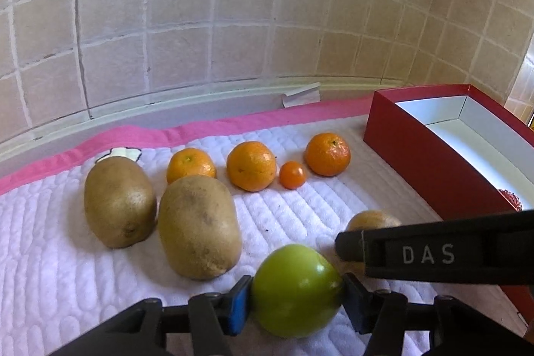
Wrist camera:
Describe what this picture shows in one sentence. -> A black gripper holds a round green fruit above a quilted mat where brown kiwis and small orange fruits are laid out near a tiled wall.
How wide must the gripper open to fit around the tiny orange fruit at (293, 175), in centimeters? -> 2.3
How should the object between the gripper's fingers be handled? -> Hold it gently to avoid bruising.
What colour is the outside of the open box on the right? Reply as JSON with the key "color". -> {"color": "red"}
